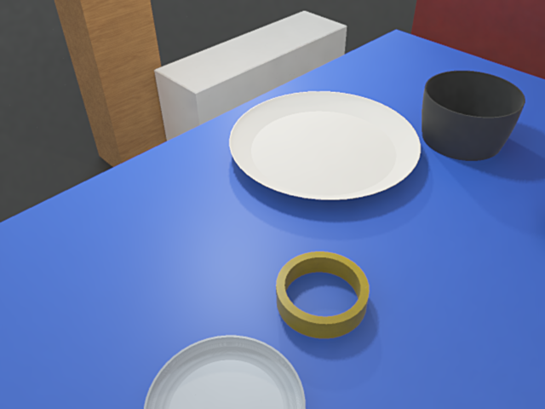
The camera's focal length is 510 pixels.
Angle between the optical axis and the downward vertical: 49°
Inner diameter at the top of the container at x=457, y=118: 0.128 m
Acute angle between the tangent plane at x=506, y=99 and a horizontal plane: 85°
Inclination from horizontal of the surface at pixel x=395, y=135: 28°
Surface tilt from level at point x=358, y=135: 0°
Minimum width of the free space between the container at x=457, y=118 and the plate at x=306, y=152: 0.015 m
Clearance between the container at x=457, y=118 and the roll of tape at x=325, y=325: 0.261 m
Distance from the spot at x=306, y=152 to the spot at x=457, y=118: 0.204 m
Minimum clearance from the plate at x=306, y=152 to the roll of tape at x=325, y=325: 0.086 m
